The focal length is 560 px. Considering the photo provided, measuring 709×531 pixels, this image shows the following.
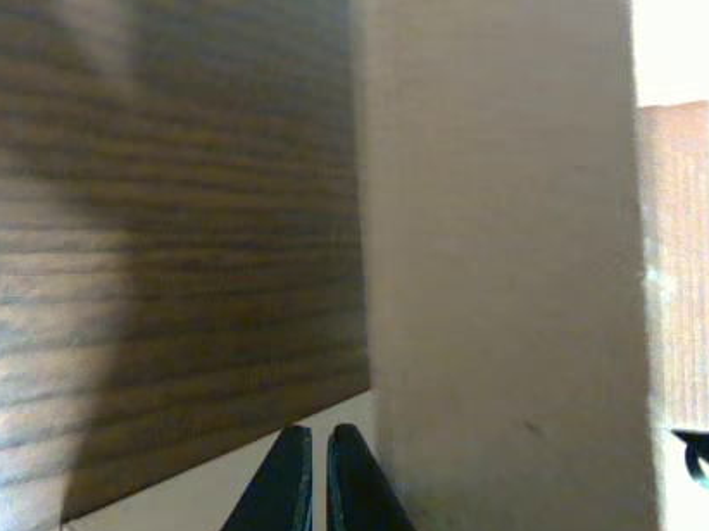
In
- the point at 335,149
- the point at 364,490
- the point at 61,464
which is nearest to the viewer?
the point at 364,490

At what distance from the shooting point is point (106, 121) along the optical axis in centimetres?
13.2

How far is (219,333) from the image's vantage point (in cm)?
17.8

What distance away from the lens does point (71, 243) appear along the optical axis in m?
0.130

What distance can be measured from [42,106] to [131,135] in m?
0.024

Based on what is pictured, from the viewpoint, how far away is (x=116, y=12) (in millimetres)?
130

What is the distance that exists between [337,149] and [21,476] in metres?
0.148

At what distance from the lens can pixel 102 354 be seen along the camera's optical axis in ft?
0.468

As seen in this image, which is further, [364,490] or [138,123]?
[138,123]

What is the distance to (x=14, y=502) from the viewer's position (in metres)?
0.129

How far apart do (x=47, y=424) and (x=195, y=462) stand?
0.057 meters

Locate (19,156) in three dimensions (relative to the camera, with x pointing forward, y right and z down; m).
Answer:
(0.117, -0.073, -0.024)

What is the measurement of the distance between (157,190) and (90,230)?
0.073 feet

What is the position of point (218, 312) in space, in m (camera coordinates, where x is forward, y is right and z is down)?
(0.176, -0.044, 0.015)

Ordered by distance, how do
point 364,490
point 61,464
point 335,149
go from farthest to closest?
point 335,149, point 61,464, point 364,490

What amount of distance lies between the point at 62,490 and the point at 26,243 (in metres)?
0.065

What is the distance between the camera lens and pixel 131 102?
13.7 centimetres

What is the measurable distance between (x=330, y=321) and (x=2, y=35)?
155 mm

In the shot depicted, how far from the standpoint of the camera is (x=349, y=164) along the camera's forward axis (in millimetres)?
224

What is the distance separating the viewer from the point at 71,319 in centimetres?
13.3

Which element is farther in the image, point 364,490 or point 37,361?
point 37,361

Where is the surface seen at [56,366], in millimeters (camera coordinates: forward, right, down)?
(132, -73, 25)

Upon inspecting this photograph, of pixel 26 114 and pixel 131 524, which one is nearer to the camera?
pixel 26 114
